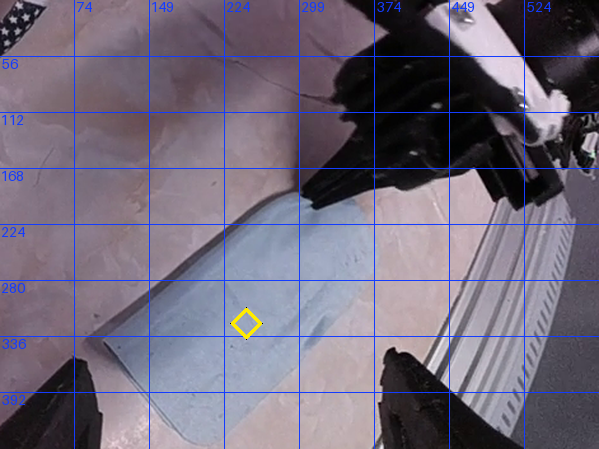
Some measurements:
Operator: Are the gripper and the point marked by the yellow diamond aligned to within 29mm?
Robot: Nope.
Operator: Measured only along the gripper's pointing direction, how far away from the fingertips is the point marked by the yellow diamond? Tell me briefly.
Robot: Approx. 72mm.
